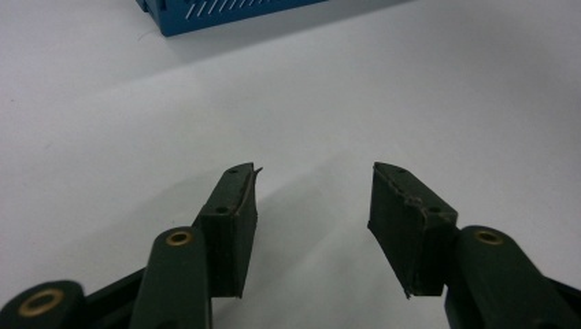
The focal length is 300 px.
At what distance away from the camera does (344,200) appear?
134 millimetres

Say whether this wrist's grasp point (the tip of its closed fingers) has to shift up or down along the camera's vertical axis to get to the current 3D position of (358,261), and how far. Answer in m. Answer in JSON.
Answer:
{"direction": "down", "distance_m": 0.032}

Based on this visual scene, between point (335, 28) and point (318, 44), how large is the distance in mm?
23

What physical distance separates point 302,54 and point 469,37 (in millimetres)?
145

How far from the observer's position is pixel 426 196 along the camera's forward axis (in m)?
0.08

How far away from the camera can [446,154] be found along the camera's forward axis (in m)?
0.16

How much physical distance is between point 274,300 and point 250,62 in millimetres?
120

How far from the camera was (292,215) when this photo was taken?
12.5 centimetres

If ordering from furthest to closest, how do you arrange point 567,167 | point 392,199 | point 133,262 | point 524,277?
point 567,167 → point 133,262 → point 392,199 → point 524,277

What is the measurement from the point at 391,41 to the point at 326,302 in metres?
0.17

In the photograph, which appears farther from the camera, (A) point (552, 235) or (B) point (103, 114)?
(A) point (552, 235)

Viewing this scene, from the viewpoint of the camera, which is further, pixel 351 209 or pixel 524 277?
pixel 351 209

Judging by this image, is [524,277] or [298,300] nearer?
[524,277]

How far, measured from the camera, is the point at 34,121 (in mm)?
121

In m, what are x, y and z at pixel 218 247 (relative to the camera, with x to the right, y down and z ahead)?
(-0.017, 0.019, 0.070)

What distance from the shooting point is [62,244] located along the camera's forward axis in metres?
0.10

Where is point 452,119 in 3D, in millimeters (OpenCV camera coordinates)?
(97, -27, 177)

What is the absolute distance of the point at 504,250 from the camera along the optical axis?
0.06m

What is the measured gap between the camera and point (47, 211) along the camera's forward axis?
105mm

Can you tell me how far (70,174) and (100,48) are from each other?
7.0cm

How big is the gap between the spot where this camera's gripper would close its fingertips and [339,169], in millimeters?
32

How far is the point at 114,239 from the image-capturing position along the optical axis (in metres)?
0.11

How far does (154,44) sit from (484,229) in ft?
0.54

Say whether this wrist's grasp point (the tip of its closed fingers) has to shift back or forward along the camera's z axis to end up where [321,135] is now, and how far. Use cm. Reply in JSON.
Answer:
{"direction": "forward", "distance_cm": 3.6}

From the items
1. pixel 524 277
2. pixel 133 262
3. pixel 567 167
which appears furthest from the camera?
pixel 567 167

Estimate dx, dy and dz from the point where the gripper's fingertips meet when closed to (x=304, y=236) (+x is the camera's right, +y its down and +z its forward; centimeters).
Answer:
(-0.4, 2.2, 0.8)

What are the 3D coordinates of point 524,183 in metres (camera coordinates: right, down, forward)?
(0.130, 0.010, 0.164)
